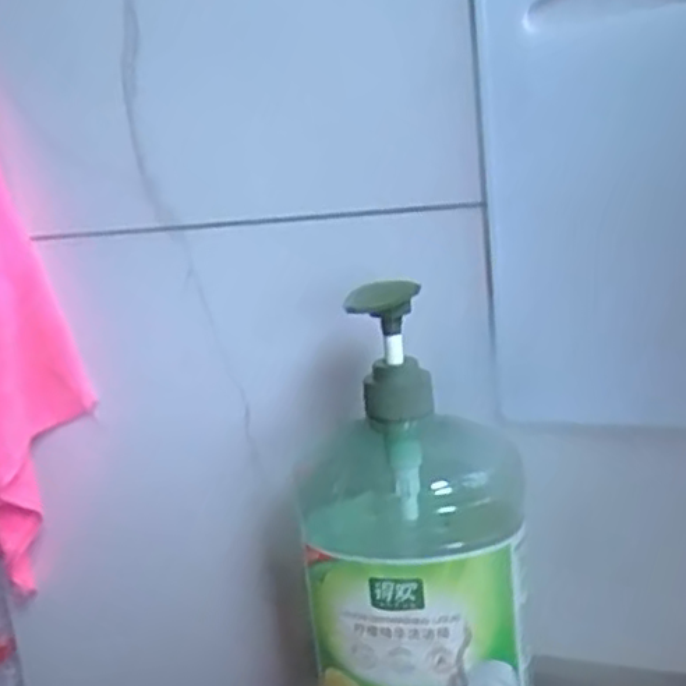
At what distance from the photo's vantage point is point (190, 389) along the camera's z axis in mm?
582

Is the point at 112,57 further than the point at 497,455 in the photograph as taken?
Yes

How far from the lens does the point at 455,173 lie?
467 millimetres

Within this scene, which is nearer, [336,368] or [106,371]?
[336,368]

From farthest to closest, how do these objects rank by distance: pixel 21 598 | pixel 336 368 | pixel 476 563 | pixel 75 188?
pixel 21 598
pixel 75 188
pixel 336 368
pixel 476 563

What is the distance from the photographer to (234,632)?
0.609m

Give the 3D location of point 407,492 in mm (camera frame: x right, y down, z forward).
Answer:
(34, 79, 439)

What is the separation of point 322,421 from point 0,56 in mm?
340

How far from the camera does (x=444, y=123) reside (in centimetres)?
48.3

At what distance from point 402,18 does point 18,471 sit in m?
0.390

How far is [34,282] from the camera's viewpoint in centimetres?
59.9

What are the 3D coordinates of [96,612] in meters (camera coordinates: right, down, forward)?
(-0.197, 0.216, 0.665)

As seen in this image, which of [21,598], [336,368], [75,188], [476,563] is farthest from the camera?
[21,598]

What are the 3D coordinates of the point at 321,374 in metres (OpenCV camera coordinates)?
(-0.014, 0.020, 0.536)

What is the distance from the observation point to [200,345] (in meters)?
0.573

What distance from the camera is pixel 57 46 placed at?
567 millimetres

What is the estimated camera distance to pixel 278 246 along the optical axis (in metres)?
0.534

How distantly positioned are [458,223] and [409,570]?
0.643 ft

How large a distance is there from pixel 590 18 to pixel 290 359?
264 mm

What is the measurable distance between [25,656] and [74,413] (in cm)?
24.4

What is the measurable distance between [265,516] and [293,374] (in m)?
0.102

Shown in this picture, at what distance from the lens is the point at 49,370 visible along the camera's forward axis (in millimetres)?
600

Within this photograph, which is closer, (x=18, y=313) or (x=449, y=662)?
(x=449, y=662)
